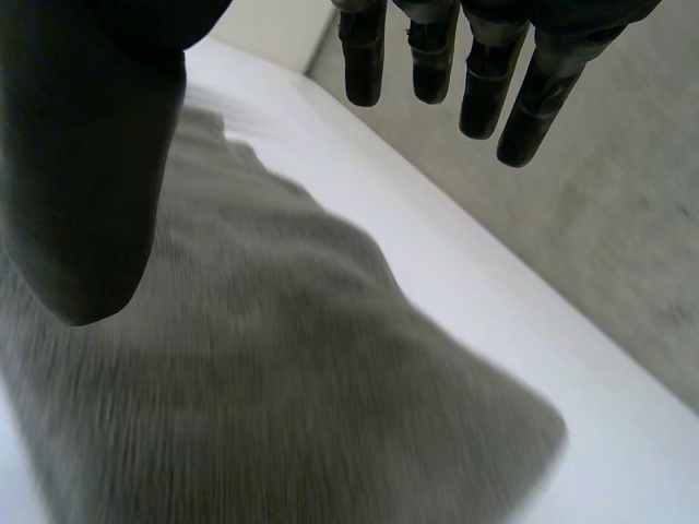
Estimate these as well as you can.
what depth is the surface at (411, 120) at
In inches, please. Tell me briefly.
Around 29.5 in.

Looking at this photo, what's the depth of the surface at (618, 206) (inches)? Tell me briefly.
That's 21.3 in.

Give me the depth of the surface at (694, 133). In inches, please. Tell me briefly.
Maybe 19.2 in.

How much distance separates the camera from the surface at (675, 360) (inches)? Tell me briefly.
Looks like 19.8 in.

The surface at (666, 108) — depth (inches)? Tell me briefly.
Estimated at 19.9 in.

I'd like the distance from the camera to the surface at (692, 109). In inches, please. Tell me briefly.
Around 19.2 in.

